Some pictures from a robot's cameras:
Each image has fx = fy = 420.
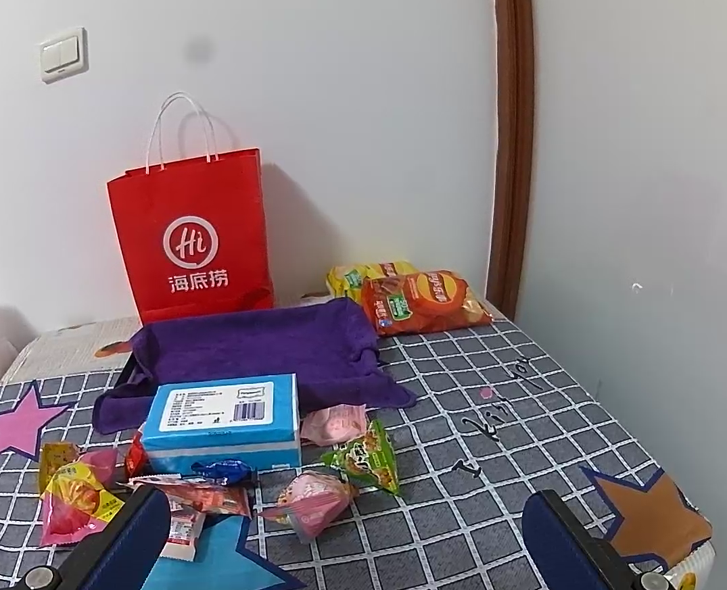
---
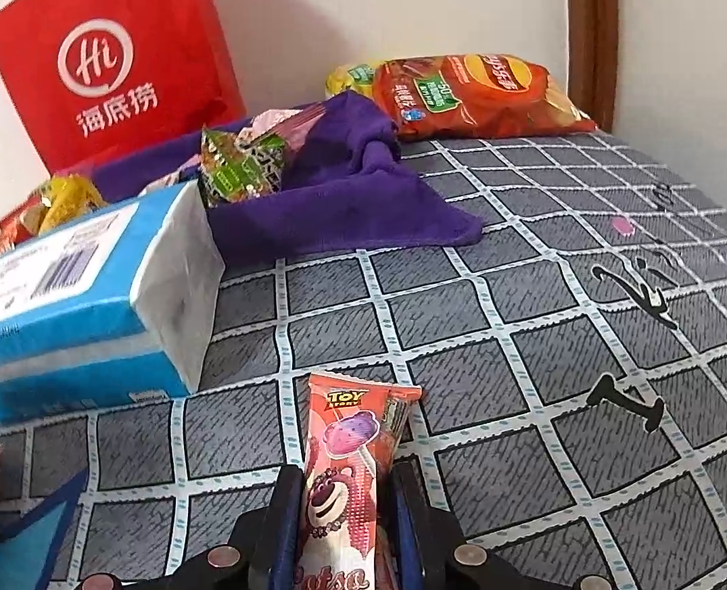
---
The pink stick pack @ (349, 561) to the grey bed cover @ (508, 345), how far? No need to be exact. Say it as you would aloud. one hundred one millimetres
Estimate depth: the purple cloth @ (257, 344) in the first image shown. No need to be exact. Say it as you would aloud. five hundred eighty-seven millimetres
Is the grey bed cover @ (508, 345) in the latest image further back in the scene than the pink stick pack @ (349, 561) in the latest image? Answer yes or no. yes
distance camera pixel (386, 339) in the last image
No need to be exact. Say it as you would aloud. one hundred sixty-two millimetres
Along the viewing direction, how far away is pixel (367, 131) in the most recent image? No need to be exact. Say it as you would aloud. two hundred fifty-five millimetres
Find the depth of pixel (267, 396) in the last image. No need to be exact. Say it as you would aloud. one hundred forty-six millimetres
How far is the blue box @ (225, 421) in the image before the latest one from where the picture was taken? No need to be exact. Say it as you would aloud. three hundred fifty-nine millimetres
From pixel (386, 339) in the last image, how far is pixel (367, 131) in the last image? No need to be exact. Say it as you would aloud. one hundred fifty-five millimetres
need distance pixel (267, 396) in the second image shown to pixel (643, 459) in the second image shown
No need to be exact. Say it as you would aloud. one hundred thirty-three millimetres
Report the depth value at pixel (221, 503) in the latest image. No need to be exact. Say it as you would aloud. one hundred fourteen millimetres
